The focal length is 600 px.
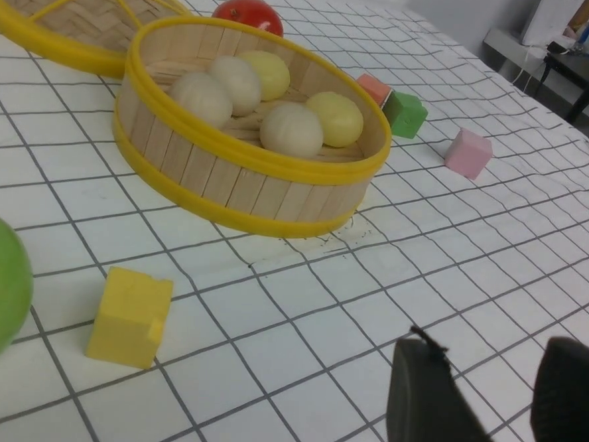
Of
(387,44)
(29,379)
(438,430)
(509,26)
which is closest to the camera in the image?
(438,430)

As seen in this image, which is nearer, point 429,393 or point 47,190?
point 429,393

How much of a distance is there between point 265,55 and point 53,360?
325 millimetres

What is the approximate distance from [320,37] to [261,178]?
462 mm

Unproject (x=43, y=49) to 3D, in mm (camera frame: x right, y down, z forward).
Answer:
(-211, -144, 495)

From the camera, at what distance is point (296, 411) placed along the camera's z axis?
325mm

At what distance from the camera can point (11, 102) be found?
0.435 m

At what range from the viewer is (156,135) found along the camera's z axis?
411 mm

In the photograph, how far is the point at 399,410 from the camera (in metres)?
0.106

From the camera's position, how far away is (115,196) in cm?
40.2

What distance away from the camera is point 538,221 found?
0.635 meters

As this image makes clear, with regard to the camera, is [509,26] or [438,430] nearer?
[438,430]

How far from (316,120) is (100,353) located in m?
0.250

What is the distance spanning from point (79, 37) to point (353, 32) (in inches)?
18.30

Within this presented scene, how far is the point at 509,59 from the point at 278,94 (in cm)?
90.0

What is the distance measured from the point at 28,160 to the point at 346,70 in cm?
45.3

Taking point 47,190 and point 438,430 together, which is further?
point 47,190

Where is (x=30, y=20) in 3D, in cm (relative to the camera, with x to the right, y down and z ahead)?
(-22.3, -17.0, 49.9)

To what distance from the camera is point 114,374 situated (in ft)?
0.980

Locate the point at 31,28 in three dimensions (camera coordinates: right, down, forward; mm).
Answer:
(-220, -161, 493)

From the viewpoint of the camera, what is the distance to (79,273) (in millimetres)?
339

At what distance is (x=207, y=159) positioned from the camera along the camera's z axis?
39.8cm

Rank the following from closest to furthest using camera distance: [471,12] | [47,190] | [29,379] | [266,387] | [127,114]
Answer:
[29,379] < [266,387] < [47,190] < [127,114] < [471,12]
